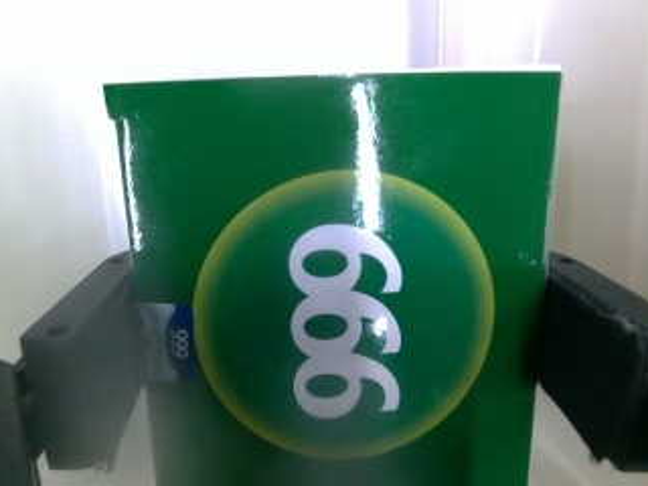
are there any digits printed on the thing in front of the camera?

Yes, there are large white digits printed on it.

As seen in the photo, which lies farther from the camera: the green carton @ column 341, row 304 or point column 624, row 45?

point column 624, row 45

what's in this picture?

A shiny green box with large white sideways digits inside a yellow-edged circle sits between two dark gripper jaws against a pale background.

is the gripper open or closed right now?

The gripper is open, with its jaws spread wide on either side of the box.

